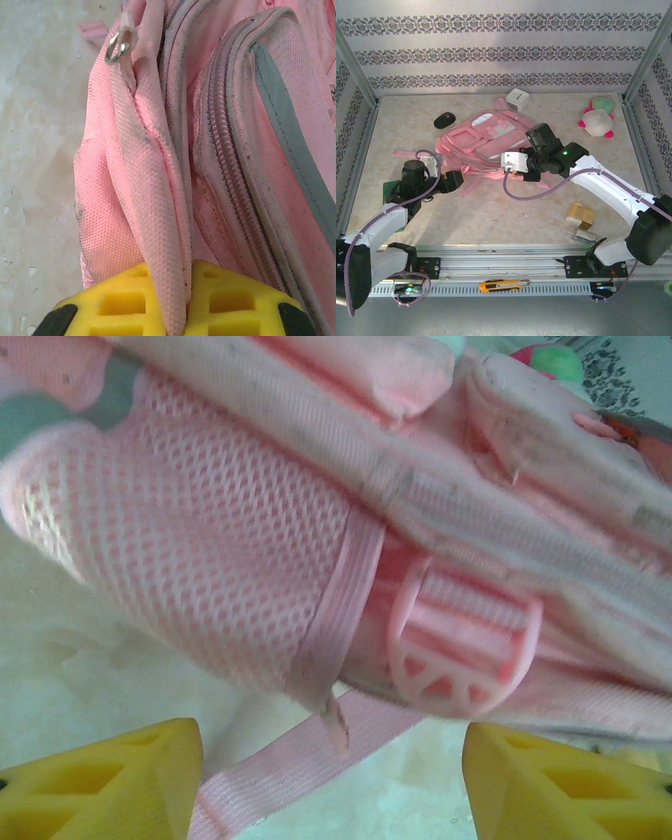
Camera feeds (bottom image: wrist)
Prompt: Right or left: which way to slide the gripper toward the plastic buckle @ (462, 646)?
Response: right

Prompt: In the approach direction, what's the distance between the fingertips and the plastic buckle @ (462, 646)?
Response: 1.0 cm

